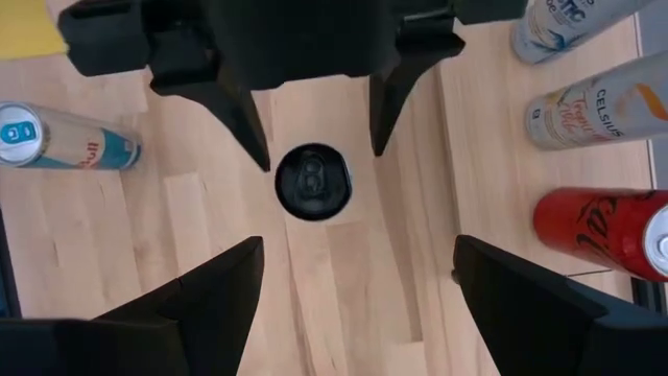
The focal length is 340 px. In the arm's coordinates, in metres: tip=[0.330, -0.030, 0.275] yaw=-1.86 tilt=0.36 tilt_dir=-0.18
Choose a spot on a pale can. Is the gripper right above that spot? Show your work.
Pale can: at (606, 110)
Going straight down, the gripper lands at: (350, 207)
Error right in the image ≈ 0.178 m
Error up in the image ≈ 0.077 m
Image right, in the arm's axes = (cos(yaw), sin(yaw)) = (cos(-1.86), sin(-1.86)) = (-0.285, -0.958)
Image up, in the arm's axes = (-sin(yaw), cos(yaw)) = (0.958, -0.285)
Move = error right × image right + error up × image up = 0.178 × (-0.285, -0.958) + 0.077 × (0.958, -0.285) = (0.023, -0.192) m
Target = tip + move = (0.330, -0.030) + (0.023, -0.192) = (0.353, -0.222) m
Length of the move = √(0.023² + (-0.192)²) = 0.193 m
Lined up (within 0.02 m)? 0.193 ≥ 0.02, so no
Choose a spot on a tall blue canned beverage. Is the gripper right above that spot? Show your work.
Tall blue canned beverage: at (52, 139)
Going straight down, the gripper lands at: (350, 207)
Error right in the image ≈ -0.237 m
Error up in the image ≈ 0.058 m
Image right, in the arm's axes = (cos(yaw), sin(yaw)) = (cos(-1.86), sin(-1.86)) = (-0.285, -0.958)
Image up, in the arm's axes = (-sin(yaw), cos(yaw)) = (0.958, -0.285)
Move = error right × image right + error up × image up = -0.237 × (-0.285, -0.958) + 0.058 × (0.958, -0.285) = (0.123, 0.211) m
Target = tip + move = (0.330, -0.030) + (0.123, 0.211) = (0.453, 0.181) m
Length of the move = √(0.123² + 0.211²) = 0.244 m
Lined up (within 0.02 m)? 0.244 ≥ 0.02, so no
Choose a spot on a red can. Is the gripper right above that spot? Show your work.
Red can: at (603, 225)
Going straight down, the gripper lands at: (350, 207)
Error right in the image ≈ 0.187 m
Error up in the image ≈ -0.006 m
Image right, in the arm's axes = (cos(yaw), sin(yaw)) = (cos(-1.86), sin(-1.86)) = (-0.285, -0.958)
Image up, in the arm's axes = (-sin(yaw), cos(yaw)) = (0.958, -0.285)
Move = error right × image right + error up × image up = 0.187 × (-0.285, -0.958) + (-0.006) × (0.958, -0.285) = (-0.059, -0.177) m
Target = tip + move = (0.330, -0.030) + (-0.059, -0.177) = (0.271, -0.207) m
Length of the move = √((-0.059)² + (-0.177)²) = 0.187 m
Lined up (within 0.02 m)? 0.187 ≥ 0.02, so no
